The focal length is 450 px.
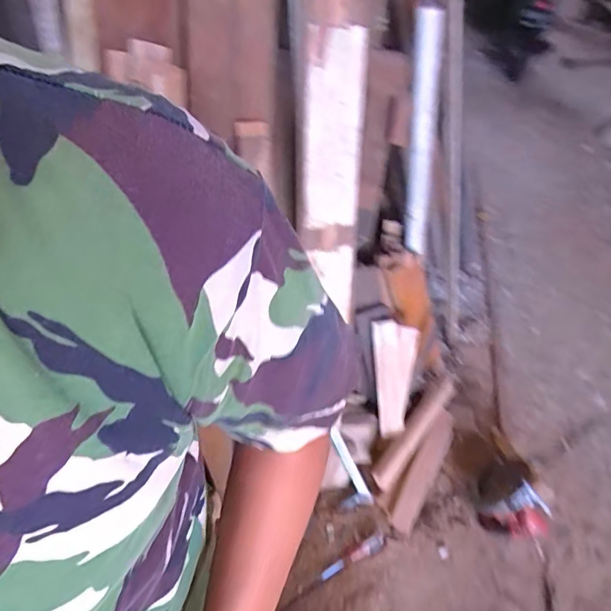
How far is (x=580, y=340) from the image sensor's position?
75.68 inches

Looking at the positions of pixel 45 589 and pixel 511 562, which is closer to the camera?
pixel 45 589

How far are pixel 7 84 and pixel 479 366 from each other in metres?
1.846

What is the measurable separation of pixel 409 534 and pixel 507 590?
0.285 metres

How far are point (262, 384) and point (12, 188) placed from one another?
150 mm

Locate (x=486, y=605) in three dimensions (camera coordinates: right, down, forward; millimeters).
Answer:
(487, 808, 1206)

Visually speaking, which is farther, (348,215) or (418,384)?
(418,384)

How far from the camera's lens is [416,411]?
1501mm

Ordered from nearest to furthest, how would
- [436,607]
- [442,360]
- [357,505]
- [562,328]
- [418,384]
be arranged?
[436,607] < [357,505] < [418,384] < [442,360] < [562,328]

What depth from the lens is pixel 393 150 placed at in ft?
4.437

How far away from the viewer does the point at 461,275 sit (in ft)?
7.078

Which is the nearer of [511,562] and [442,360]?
[511,562]

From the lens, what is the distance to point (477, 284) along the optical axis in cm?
211.7

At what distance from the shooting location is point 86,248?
0.147m

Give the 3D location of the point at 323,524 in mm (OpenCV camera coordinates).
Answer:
(52, 647, 1321)

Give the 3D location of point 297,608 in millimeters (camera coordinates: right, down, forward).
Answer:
(-21, 810, 1198)

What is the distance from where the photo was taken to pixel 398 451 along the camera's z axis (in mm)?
1426

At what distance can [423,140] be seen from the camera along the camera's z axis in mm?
1292

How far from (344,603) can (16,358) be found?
1321 millimetres

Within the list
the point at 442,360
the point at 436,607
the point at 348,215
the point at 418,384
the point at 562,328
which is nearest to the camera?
the point at 348,215

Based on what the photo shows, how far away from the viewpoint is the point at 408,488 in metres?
1.384

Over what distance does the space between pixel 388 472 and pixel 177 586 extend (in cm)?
115.4

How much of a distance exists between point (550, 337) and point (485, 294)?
32.6 cm
